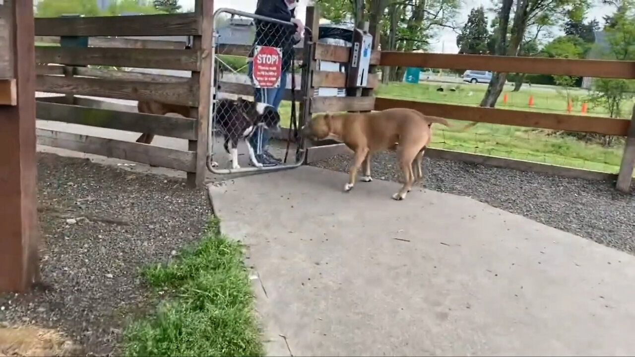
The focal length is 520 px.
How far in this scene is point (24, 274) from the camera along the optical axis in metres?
2.91

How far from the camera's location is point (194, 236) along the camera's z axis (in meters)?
3.83

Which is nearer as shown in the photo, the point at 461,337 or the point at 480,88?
the point at 461,337

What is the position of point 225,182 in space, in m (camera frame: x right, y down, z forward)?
(-0.94, 0.04, 5.34)

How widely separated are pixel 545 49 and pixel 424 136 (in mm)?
6379

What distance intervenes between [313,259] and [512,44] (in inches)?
359

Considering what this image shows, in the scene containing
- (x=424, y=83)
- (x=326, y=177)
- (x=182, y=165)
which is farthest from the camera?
(x=424, y=83)

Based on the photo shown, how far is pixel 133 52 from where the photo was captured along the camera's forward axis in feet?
16.8

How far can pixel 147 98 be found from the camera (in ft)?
16.9

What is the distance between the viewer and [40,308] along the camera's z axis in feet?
9.12

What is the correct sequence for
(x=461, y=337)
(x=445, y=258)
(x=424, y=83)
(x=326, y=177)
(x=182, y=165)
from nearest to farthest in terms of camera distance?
(x=461, y=337) → (x=445, y=258) → (x=182, y=165) → (x=326, y=177) → (x=424, y=83)

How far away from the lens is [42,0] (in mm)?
9531

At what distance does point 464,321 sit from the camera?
8.89ft

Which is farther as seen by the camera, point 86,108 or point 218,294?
point 86,108

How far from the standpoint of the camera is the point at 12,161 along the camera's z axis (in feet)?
9.30

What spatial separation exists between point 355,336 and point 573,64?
501 cm

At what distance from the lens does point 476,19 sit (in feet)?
37.0

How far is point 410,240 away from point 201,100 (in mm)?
2297

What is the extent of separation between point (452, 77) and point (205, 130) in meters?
4.89

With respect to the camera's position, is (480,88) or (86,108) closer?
(86,108)

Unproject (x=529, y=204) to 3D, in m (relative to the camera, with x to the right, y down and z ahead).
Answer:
(2.13, 0.26, 5.23)

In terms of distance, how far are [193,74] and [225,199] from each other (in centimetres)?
119

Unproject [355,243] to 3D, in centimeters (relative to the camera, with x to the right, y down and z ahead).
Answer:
(28, 48, 382)
